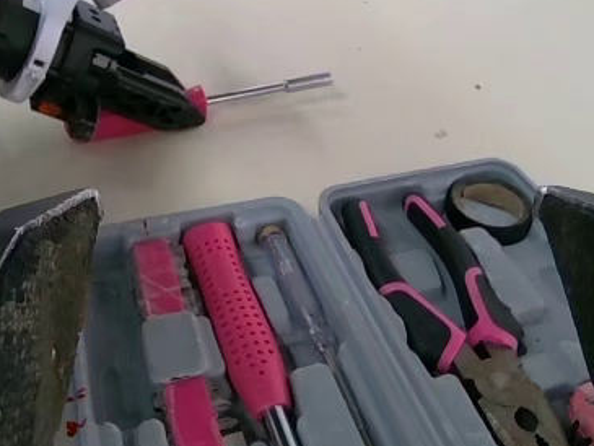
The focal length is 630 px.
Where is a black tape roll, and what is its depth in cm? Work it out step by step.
Position in the image: (482, 188)
Edges: (447, 191), (532, 221)
Span in pixels = sqrt((532 - 447)^2 + (221 - 191)^2) = 90 px
Real span: about 4.5 cm
Depth = focal length * real span / span in pixels = 630 * 4.5 / 90 = 31.5 cm
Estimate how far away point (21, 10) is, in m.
0.331
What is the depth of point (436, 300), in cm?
28.3
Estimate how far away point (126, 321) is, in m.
0.272
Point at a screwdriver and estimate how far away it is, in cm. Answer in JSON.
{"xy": [114, 126], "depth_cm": 38.5}
